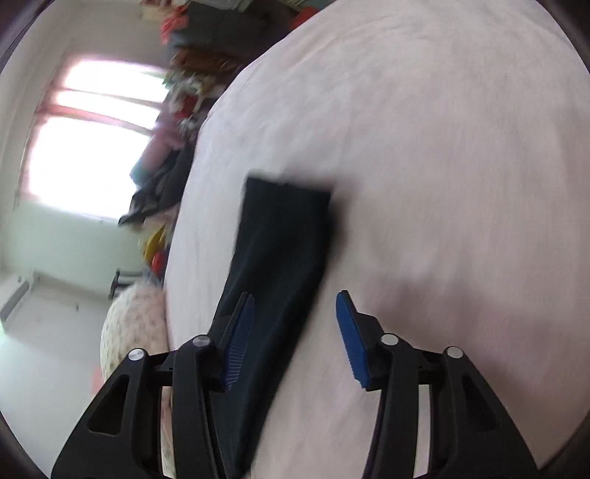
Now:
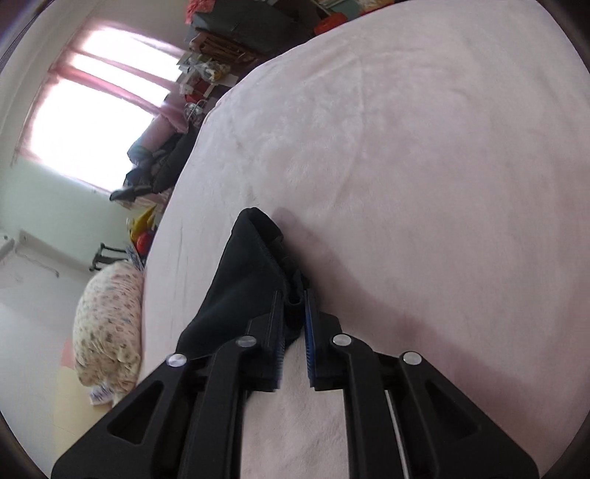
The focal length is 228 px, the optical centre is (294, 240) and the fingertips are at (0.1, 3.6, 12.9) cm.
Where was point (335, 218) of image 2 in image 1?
[345, 166]
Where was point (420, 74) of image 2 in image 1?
[392, 35]
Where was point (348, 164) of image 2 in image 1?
[345, 121]
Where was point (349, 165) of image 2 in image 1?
[346, 121]
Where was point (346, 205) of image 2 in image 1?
[352, 152]
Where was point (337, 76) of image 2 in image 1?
[321, 55]
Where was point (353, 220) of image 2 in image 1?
[361, 163]
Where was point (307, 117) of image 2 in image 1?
[300, 96]
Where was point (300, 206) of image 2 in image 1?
[311, 167]
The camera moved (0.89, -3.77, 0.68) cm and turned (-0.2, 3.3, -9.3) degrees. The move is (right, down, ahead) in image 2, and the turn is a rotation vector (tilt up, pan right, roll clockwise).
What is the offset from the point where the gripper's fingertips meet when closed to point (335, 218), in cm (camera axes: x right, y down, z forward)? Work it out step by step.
In image 1: (345, 166)
Lens distortion: too large to triangulate
Depth ~ 16.7 cm
Right of the camera = (x - centre x) * depth / focal length = (335 - 294) * 16.7 / 228 = 3.0 cm
Down from the camera = (y - centre y) * depth / focal length = (218 - 240) * 16.7 / 228 = -1.6 cm
Offset = (right, down, depth) - fingertips = (3.0, -1.6, 16.7) - (0.1, 3.6, 12.9) = (2.9, -5.2, 3.8) cm
Is that point where the fingertips would close? no
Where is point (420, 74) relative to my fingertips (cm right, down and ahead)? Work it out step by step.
In image 1: (392, 35)
Lens distortion: too large to triangulate
Depth ~ 13.7 cm
Right of the camera ~ 11.1 cm
Down from the camera ~ -14.5 cm
Offset = (right, down, depth) - fingertips = (11.1, -14.5, 13.7) - (0.1, 3.6, 12.9) = (11.0, -18.1, 0.8) cm
Is that point where the fingertips would close? no
